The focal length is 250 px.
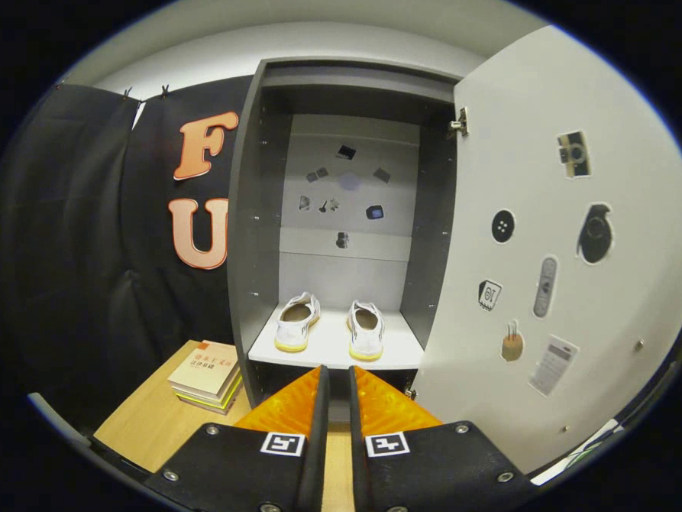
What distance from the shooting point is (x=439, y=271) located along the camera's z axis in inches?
18.32

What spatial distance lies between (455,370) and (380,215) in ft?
1.647

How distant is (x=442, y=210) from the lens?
0.472 m

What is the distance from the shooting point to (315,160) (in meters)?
0.662

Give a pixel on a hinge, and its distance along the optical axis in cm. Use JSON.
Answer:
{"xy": [459, 122], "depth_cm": 35.6}

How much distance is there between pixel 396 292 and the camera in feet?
2.350

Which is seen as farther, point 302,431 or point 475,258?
point 475,258

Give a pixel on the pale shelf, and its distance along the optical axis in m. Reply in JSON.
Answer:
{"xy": [333, 351], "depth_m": 0.460}

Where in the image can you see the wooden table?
[148, 432]

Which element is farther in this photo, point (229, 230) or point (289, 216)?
point (289, 216)

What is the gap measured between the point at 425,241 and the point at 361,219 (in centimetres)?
20.2

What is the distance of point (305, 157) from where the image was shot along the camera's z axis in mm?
659

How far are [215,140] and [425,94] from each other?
28.06 inches

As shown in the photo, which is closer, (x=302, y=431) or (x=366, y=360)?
(x=302, y=431)

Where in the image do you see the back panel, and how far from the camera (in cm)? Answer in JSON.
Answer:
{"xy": [348, 209], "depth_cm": 68.3}

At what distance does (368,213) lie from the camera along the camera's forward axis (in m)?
0.685

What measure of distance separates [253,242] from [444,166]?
0.427 m

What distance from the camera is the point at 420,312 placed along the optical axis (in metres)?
0.541

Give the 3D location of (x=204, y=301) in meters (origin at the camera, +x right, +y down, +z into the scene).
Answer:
(-0.522, 0.194, 0.841)

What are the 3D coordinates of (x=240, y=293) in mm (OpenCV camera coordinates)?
(-173, 72, 402)

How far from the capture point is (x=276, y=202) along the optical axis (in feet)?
1.980

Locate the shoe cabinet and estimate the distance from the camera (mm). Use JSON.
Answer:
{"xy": [256, 209], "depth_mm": 464}
